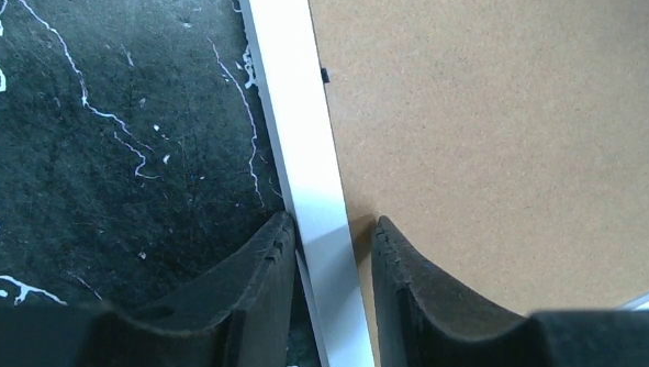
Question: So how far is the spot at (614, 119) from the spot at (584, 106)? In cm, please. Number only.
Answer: 1.8

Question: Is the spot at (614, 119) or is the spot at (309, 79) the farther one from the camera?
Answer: spot at (614, 119)

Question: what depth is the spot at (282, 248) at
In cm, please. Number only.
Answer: 11.5

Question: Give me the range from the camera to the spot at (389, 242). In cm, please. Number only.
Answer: 11.6

